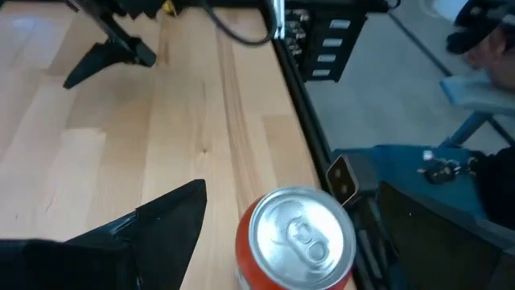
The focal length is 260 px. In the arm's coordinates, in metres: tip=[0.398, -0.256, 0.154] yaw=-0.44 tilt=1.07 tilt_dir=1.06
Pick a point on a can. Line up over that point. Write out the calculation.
Can: pixel (295, 236)
Where the gripper would land: (271, 225)
Error right in the picture ≈ 0.011 m
Error up in the picture ≈ -0.006 m
Picture right, in the arm's axes = (cos(yaw), sin(yaw)) = (cos(-0.44), sin(-0.44)) = (0.905, -0.426)
Picture up, in the arm's axes = (-sin(yaw), cos(yaw)) = (0.426, 0.905)
Move = error right · picture right + error up · picture up = 0.011 · (0.905, -0.426) + (-0.006) · (0.426, 0.905) = (0.007, -0.010) m
Goal = tip + move = (0.398, -0.256) + (0.007, -0.010) = (0.405, -0.266) m
Length of the move = √(0.007² + (-0.010)²) = 0.012 m
Lined up before moving (within 0.02 m)? 0.012 < 0.02, so yes
